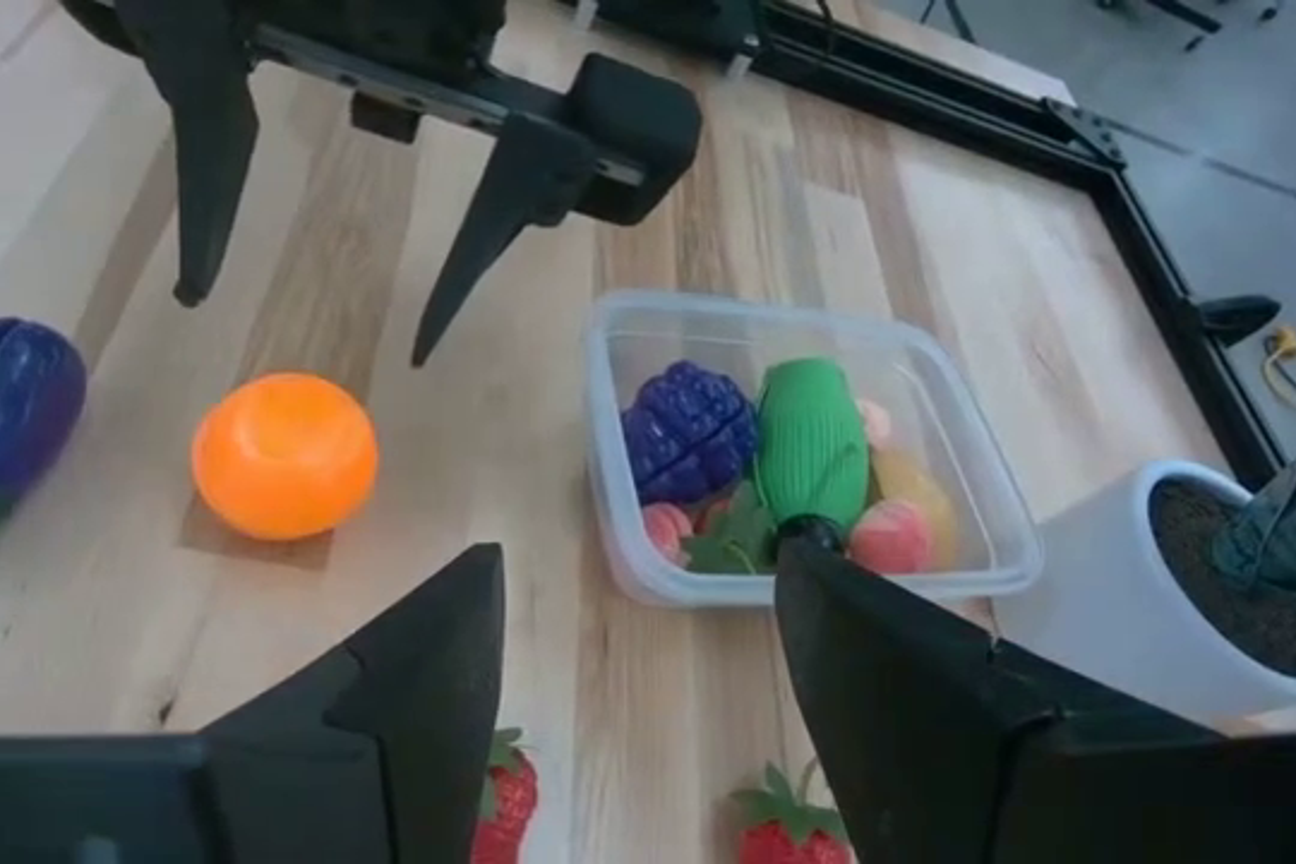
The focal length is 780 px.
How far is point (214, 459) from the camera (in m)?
0.225
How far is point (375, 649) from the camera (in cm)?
7.3
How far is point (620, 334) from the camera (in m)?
0.293
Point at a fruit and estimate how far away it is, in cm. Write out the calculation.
Pixel: (284, 452)
Edge pixels: (193, 457), (378, 457)
Size in the image = 378 - 193 = 185 px
Actual size ≈ 5.3 cm
Depth = focal length · actual size / size in the image = 780 · 5.3 / 185 = 22.3 cm
